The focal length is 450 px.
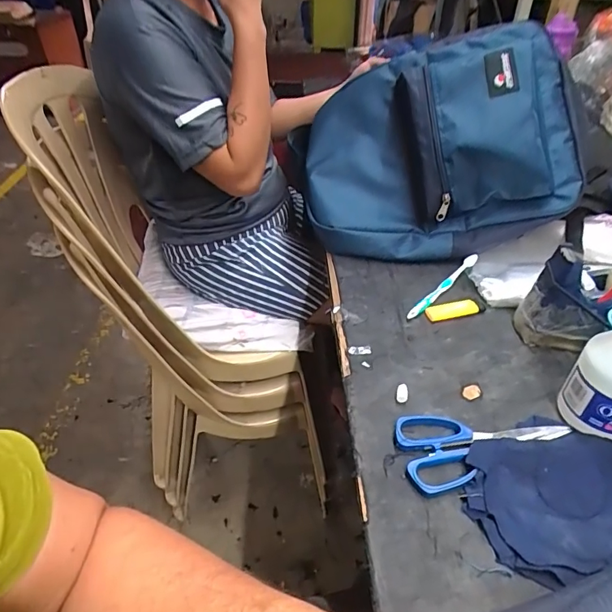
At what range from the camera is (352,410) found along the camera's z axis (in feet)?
1.63

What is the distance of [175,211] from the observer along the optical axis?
2.678 ft

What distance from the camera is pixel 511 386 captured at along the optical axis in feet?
1.71

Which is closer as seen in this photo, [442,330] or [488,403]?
[488,403]

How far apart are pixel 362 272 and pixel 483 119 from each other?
27.2 centimetres

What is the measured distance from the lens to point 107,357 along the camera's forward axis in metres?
1.79

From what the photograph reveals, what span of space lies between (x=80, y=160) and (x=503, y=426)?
32.49 inches

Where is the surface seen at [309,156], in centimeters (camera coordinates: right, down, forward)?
(0.6, -24.7, 75.1)

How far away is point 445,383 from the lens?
0.52 meters

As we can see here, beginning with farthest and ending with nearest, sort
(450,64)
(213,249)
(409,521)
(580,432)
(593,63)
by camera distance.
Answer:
(593,63), (213,249), (450,64), (580,432), (409,521)

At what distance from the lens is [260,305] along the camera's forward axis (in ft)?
2.87

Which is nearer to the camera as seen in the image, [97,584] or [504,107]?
[97,584]

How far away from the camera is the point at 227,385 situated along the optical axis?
880 mm

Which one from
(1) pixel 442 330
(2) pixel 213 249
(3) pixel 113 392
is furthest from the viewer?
(3) pixel 113 392

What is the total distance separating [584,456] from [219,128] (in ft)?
1.98

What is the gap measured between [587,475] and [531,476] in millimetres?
52

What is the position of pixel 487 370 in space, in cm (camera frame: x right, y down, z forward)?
(21.5, 7.7, 53.9)

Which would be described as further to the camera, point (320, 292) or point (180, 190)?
point (320, 292)

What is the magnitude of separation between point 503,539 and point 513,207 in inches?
18.51

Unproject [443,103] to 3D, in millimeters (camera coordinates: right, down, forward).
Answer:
(194, -285, 640)

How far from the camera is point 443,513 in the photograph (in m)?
0.41

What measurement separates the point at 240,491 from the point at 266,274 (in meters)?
0.79

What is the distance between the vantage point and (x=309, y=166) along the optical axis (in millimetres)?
757
